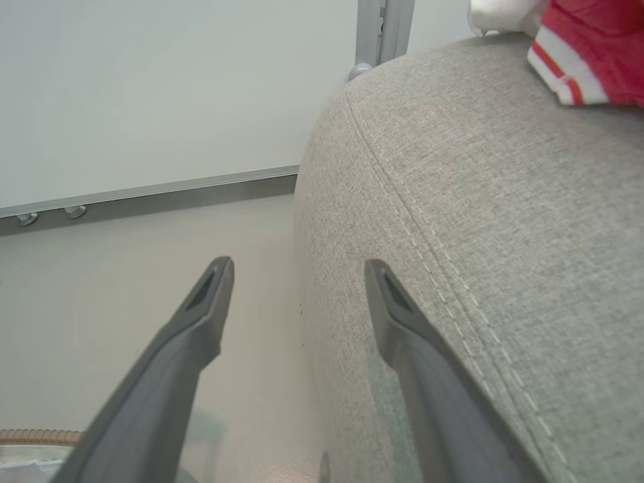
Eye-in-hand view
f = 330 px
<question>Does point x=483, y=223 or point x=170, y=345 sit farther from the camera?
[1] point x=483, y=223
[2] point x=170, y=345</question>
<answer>[1]</answer>
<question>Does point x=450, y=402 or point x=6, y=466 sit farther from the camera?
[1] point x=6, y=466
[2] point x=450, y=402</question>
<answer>[1]</answer>
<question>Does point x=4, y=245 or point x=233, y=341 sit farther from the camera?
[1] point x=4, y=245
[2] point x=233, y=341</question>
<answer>[1]</answer>
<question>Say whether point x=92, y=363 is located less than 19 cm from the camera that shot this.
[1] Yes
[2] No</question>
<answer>[2]</answer>
